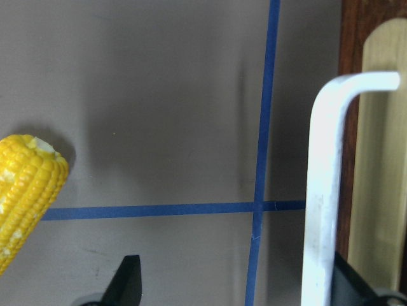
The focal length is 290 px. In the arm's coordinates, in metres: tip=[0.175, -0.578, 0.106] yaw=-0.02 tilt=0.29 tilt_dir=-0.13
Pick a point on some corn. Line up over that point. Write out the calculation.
Corn: at (25, 190)
Where the gripper would land: (185, 202)
Error right in the picture ≈ -0.112 m
Error up in the picture ≈ 0.034 m
Picture right, in the arm's axes = (cos(yaw), sin(yaw)) = (cos(-0.02), sin(-0.02)) = (1.000, -0.020)
Picture up, in the arm's axes = (-sin(yaw), cos(yaw)) = (0.020, 1.000)
Move = error right × picture right + error up × picture up = -0.112 × (1.000, -0.020) + 0.034 × (0.020, 1.000) = (-0.111, 0.036) m
Target = tip + move = (0.175, -0.578) + (-0.111, 0.036) = (0.064, -0.542) m
Distance to move = √((-0.111)² + 0.036²) = 0.117 m
Lined up to begin with (within 0.02 m)? 0.117 ≥ 0.02, so no
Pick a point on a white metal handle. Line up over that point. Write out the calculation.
White metal handle: at (321, 190)
Where the gripper would land: (185, 202)
Error right in the picture ≈ 0.025 m
Error up in the picture ≈ 0.048 m
Picture right, in the arm's axes = (cos(yaw), sin(yaw)) = (cos(-0.02), sin(-0.02)) = (1.000, -0.020)
Picture up, in the arm's axes = (-sin(yaw), cos(yaw)) = (0.020, 1.000)
Move = error right × picture right + error up × picture up = 0.025 × (1.000, -0.020) + 0.048 × (0.020, 1.000) = (0.026, 0.048) m
Target = tip + move = (0.175, -0.578) + (0.026, 0.048) = (0.201, -0.530) m
Distance to move = √(0.026² + 0.048²) = 0.055 m
Lined up to begin with (within 0.02 m)? 0.055 ≥ 0.02, so no
